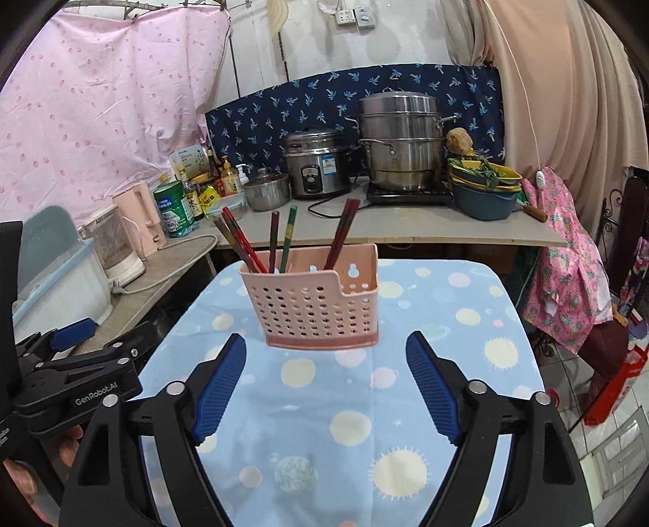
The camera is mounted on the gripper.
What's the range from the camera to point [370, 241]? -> The distance between the lens and point [370, 241] is 613 millimetres.
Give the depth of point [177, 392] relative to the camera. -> From the viewpoint of this photo, point [177, 392] is 68 millimetres away.
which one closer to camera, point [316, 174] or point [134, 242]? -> Measured from the camera, the closer of point [316, 174] and point [134, 242] is point [134, 242].
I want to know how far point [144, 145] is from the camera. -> The distance from the camera to point [144, 145] is 734 millimetres.
